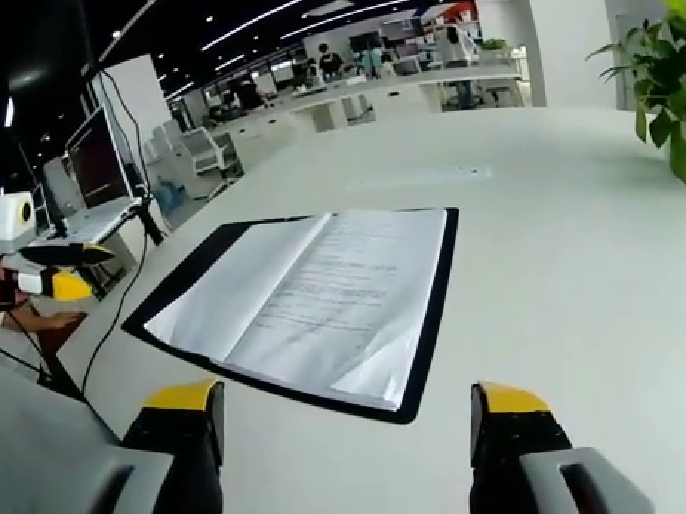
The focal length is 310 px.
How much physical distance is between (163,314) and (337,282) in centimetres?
27.7

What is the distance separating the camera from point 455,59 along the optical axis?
11.741ft

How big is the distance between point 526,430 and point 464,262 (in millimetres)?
295

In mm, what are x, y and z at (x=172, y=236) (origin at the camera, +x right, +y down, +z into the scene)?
(-429, -51, 706)

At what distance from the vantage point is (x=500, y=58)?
355.9 cm

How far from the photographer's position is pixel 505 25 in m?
4.552

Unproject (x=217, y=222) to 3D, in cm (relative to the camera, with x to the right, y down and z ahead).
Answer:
(-28.8, -7.8, 67.4)

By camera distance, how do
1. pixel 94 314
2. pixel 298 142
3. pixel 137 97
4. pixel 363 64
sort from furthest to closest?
pixel 363 64, pixel 137 97, pixel 298 142, pixel 94 314

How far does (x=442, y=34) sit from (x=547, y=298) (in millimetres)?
4721

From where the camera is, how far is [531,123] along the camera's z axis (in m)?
0.693

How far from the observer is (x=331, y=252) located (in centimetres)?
40.7

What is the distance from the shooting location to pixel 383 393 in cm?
22.2

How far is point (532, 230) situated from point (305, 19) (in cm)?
647.5

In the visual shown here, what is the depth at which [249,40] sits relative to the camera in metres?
4.708

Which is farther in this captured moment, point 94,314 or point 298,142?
point 298,142

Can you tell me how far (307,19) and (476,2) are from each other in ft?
11.693

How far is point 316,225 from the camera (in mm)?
486

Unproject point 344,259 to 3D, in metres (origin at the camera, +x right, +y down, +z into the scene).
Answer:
(0.002, 0.004, 0.387)

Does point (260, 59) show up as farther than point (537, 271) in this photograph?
Yes

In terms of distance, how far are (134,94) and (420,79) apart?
3.986 metres

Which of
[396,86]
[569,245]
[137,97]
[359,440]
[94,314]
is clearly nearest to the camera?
[359,440]

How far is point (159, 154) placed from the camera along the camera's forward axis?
343.3cm

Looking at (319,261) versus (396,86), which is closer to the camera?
(319,261)
